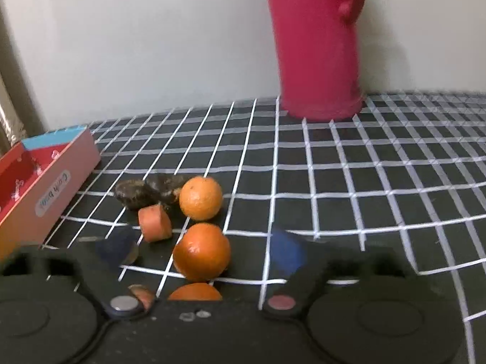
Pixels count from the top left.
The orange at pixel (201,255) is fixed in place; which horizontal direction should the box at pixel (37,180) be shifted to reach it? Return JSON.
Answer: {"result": "right"}
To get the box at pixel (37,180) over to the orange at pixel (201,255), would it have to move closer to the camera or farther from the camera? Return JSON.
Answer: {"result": "closer"}
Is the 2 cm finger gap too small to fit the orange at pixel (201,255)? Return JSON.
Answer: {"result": true}
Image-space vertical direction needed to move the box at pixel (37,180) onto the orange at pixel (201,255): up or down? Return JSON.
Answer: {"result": "down"}
